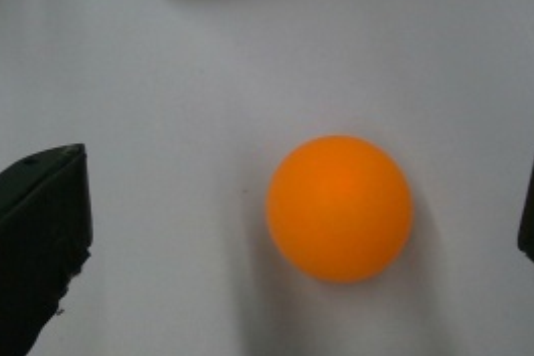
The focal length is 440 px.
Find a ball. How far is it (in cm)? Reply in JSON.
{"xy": [338, 209], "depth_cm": 10.7}
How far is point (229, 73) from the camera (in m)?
0.171
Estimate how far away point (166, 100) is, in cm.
16.9
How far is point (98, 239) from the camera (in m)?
0.149
